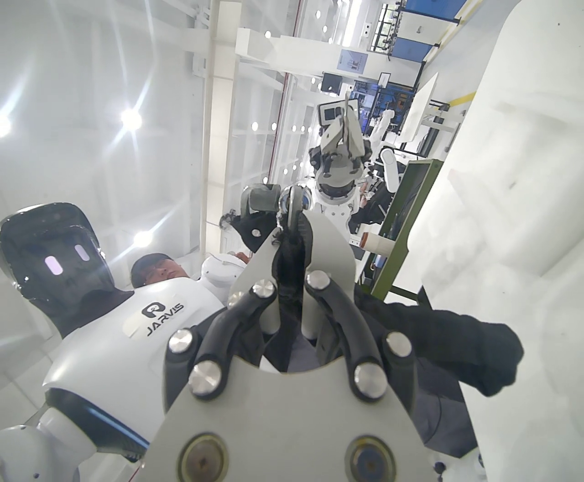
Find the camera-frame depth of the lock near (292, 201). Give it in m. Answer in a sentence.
In this image, the depth of the lock near (292, 201) is roughly 0.121 metres.
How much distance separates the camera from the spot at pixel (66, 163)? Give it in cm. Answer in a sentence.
The spot at pixel (66, 163) appears at a camera distance of 282.4 centimetres.
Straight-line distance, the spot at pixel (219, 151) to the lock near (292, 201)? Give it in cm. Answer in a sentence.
The vector from the spot at pixel (219, 151) to the lock near (292, 201) has a length of 488.2 centimetres.
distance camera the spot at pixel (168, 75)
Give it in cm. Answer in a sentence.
Along the camera's viewing axis, the spot at pixel (168, 75) is 352.5 centimetres out.
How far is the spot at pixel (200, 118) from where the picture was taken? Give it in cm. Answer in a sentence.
The spot at pixel (200, 118) appears at a camera distance of 427.0 centimetres.
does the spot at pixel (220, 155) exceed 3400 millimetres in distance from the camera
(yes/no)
yes
